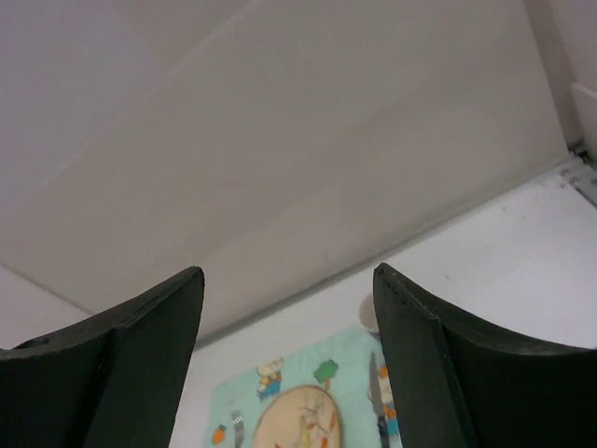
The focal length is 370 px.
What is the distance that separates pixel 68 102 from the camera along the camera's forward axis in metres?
0.65

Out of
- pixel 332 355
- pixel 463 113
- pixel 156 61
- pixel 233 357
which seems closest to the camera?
pixel 156 61

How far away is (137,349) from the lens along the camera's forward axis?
0.09 metres

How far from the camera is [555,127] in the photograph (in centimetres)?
67.4

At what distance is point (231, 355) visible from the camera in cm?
92.0

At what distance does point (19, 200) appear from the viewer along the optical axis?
0.77 m

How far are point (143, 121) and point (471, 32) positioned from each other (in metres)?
0.57

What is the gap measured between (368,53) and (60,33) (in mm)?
496

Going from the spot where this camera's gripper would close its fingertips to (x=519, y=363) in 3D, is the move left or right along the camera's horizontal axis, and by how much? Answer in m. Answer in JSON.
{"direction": "right", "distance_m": 0.037}

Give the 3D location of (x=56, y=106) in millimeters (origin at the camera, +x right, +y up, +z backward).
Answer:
(-436, 214, -651)

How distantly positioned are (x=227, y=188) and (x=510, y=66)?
548 millimetres

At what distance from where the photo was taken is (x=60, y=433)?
0.07m

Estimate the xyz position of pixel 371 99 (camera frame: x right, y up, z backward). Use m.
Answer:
(0.124, 0.220, -0.636)

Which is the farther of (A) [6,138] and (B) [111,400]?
(A) [6,138]

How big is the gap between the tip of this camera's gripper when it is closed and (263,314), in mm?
831

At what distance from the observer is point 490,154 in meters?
0.70

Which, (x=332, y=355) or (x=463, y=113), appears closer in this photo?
(x=463, y=113)

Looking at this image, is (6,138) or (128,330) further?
(6,138)

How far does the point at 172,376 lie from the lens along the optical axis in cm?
11.5

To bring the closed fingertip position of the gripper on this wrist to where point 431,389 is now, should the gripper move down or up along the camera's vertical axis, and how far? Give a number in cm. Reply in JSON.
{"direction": "down", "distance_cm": 1.9}

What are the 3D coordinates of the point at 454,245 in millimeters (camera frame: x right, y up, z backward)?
(304, -36, -723)

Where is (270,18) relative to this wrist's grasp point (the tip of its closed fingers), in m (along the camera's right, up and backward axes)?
(-0.041, 0.338, -0.410)

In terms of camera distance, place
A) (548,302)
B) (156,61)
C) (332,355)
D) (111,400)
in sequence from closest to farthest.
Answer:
1. (111,400)
2. (548,302)
3. (156,61)
4. (332,355)

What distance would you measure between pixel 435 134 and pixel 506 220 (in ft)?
0.69

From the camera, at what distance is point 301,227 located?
2.646ft

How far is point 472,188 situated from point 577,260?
0.24 m

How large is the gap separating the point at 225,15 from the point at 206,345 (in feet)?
2.63
